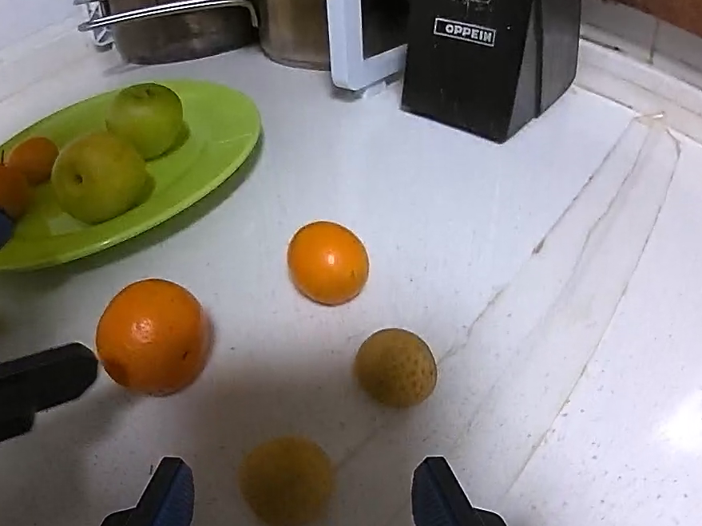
**Suppose the left side of the image were blacked out. Would the green apple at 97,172 be hidden?**
yes

**Reading this image like a line of English text, which would you reach first, the yellow fruit at 395,366 or the green apple?**
the green apple

**If this photo were flipped upside down, would the green apple appear below the yellow fruit at 395,366?**
yes

**A vertical partition drawn in the image halfway between the yellow fruit at 395,366 and the yellowish fruit at 288,475 splits the picture in two. Which part holds the yellowish fruit at 288,475: left or right?**
left

